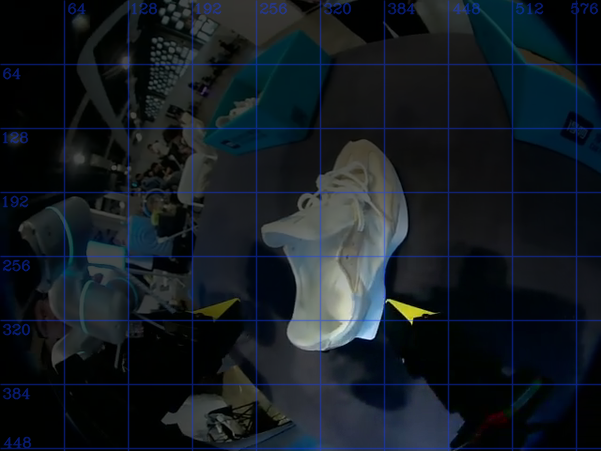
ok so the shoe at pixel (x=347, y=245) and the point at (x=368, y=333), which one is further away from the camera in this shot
point at (x=368, y=333)
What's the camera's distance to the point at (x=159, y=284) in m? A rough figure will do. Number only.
3.23
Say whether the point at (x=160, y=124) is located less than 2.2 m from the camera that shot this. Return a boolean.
False
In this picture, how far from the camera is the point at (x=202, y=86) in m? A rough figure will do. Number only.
4.60
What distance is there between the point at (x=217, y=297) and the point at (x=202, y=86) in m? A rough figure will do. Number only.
7.39
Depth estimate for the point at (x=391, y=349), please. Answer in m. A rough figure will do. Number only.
0.23
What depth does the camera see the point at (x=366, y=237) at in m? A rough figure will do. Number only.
0.20
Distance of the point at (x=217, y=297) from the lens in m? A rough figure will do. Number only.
0.58
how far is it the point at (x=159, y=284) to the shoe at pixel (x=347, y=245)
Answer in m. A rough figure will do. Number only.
4.70
